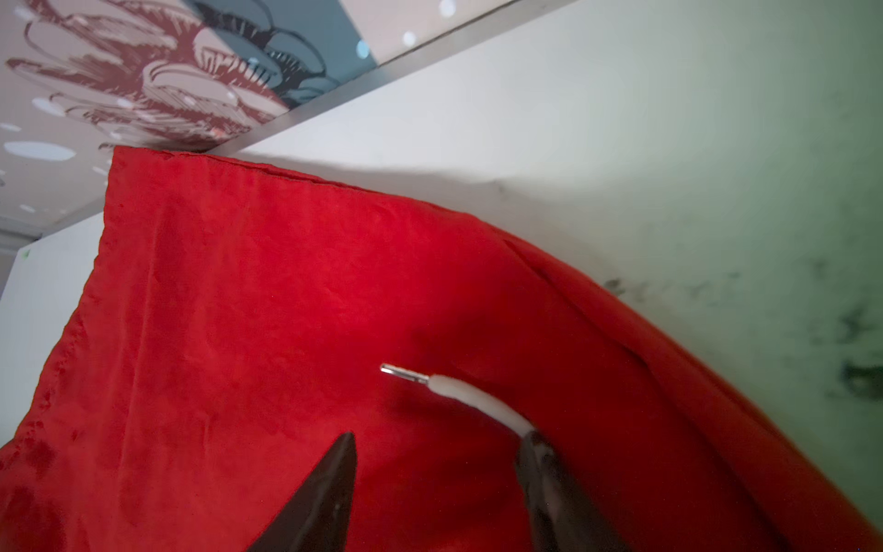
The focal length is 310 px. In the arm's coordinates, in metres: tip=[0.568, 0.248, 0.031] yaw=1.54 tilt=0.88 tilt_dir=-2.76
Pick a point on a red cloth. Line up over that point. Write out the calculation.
Red cloth: at (268, 280)
Where the gripper would land: (451, 442)
Gap right in the picture ≈ -0.097 m
Gap up in the picture ≈ 0.064 m
Picture right, in the arm's axes = (cos(yaw), sin(yaw)) = (cos(1.54), sin(1.54)) = (0.031, 1.000)
Picture up, in the arm's axes = (-sin(yaw), cos(yaw)) = (-1.000, 0.031)
Move = gap right * picture right + gap up * picture up = -0.097 * (0.031, 1.000) + 0.064 * (-1.000, 0.031) = (-0.067, -0.095) m
Goal = tip + move = (0.568, 0.248) + (-0.067, -0.095) = (0.501, 0.153) m
Length of the move = sqrt((-0.067)^2 + (-0.095)^2) = 0.116 m
Lined up before moving (within 0.02 m)? 0.116 >= 0.02, so no
